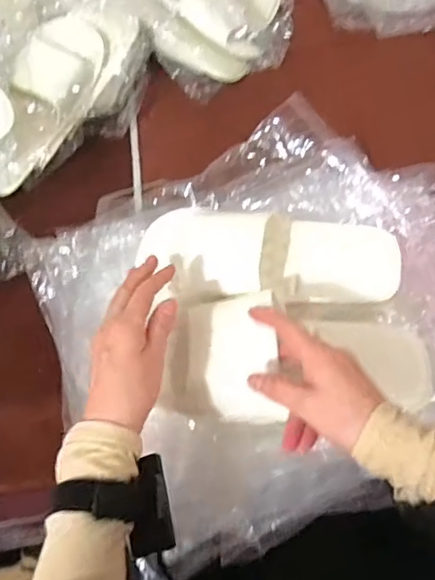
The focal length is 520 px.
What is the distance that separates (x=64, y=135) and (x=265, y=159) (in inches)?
10.76

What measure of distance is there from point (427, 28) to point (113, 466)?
802 mm

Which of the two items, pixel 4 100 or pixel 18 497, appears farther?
pixel 4 100

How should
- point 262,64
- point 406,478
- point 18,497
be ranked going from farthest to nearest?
point 262,64 > point 18,497 > point 406,478

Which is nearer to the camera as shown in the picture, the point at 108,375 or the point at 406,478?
the point at 406,478

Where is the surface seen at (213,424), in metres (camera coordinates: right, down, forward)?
(-0.002, 0.119, 0.469)

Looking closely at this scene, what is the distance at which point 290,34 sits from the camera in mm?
817

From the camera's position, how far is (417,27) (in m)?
0.804

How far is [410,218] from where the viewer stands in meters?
0.561

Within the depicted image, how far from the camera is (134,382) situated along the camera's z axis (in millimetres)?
401

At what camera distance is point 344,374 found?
38.6cm

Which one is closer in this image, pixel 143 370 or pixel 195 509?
pixel 143 370

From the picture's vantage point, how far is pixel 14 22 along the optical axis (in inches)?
25.60

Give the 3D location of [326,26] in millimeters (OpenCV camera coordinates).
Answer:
(174, -419, 795)

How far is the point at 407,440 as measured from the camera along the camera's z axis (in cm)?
34.5

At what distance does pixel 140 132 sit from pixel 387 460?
555 mm

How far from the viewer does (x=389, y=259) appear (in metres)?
0.535

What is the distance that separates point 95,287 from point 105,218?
12.5 centimetres

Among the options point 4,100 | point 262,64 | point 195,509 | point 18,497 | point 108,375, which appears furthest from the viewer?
point 262,64

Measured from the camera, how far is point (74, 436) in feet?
1.263

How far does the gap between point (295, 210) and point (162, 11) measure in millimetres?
356

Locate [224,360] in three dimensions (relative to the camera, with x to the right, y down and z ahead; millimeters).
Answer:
(7, 63, 472)

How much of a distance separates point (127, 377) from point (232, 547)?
16.8 cm
